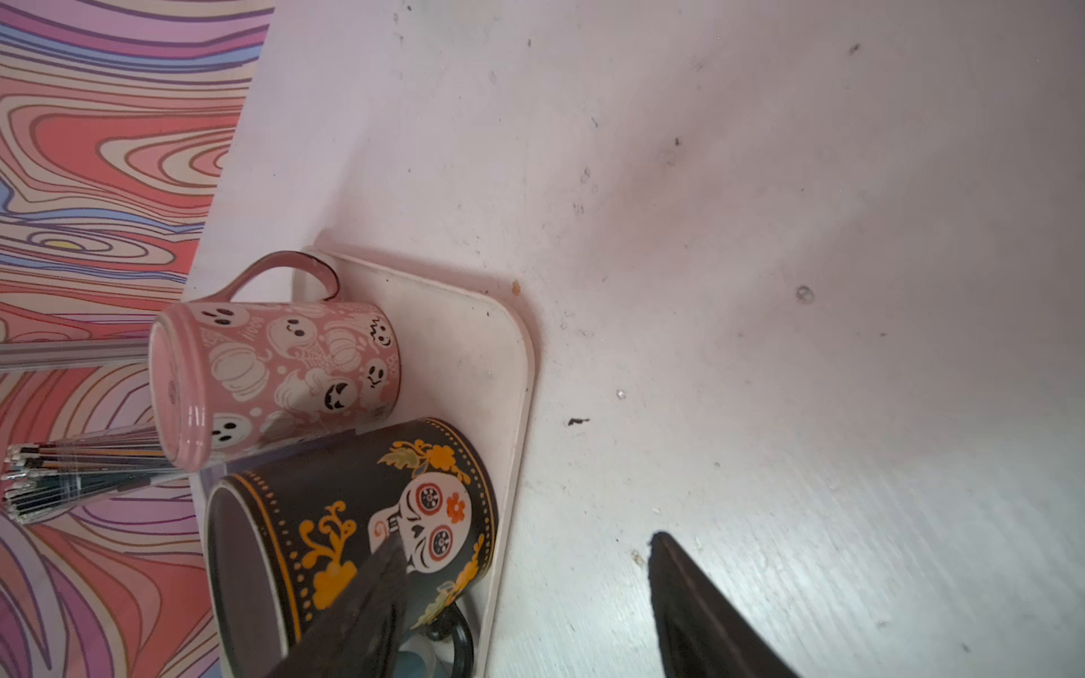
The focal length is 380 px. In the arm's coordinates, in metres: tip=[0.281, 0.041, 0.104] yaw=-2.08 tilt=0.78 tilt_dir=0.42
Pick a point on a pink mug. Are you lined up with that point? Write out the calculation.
Pink mug: pixel (265, 375)
Going straight down, the gripper lands at: (646, 453)
Offset right in the image ≈ -0.172 m
Offset up in the image ≈ 0.029 m
Image right, in the arm's axes = (cos(yaw), sin(yaw)) = (cos(-2.08), sin(-2.08)) = (-0.487, -0.873)
Image up, in the arm's axes = (-sin(yaw), cos(yaw)) = (0.873, -0.487)
Move = offset right · image right + offset up · image up = -0.172 · (-0.487, -0.873) + 0.029 · (0.873, -0.487) = (0.109, 0.136) m
New position = tip + move = (0.281, 0.041) + (0.109, 0.136) = (0.390, 0.177) m
Distance to move = √(0.109² + 0.136²) = 0.174 m
Lined up (within 0.02 m)? 0.174 ≥ 0.02, so no
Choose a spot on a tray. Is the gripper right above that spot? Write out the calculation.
Tray: pixel (465, 342)
Going straight down, the gripper lands at: (646, 453)
Offset right in the image ≈ -0.109 m
Offset up in the image ≈ 0.043 m
Image right, in the arm's axes = (cos(yaw), sin(yaw)) = (cos(-2.08), sin(-2.08)) = (-0.487, -0.873)
Image up, in the arm's axes = (-sin(yaw), cos(yaw)) = (0.873, -0.487)
Move = offset right · image right + offset up · image up = -0.109 · (-0.487, -0.873) + 0.043 · (0.873, -0.487) = (0.091, 0.074) m
New position = tip + move = (0.281, 0.041) + (0.091, 0.074) = (0.372, 0.115) m
Distance to move = √(0.091² + 0.074²) = 0.117 m
Lined up (within 0.02 m)? 0.117 ≥ 0.02, so no
